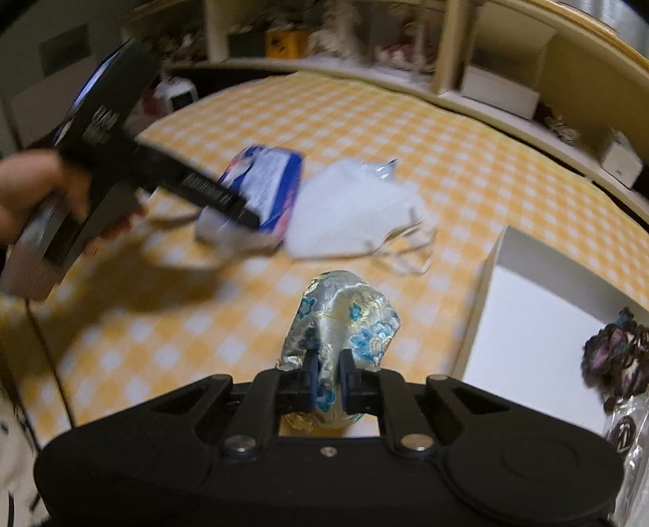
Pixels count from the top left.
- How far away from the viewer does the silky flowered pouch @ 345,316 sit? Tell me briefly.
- Estimated at 14 cm.
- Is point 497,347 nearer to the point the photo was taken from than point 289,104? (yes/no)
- Yes
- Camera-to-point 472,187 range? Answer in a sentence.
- I'd estimate 36 cm.
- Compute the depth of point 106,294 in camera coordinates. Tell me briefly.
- Somewhere near 24 cm.
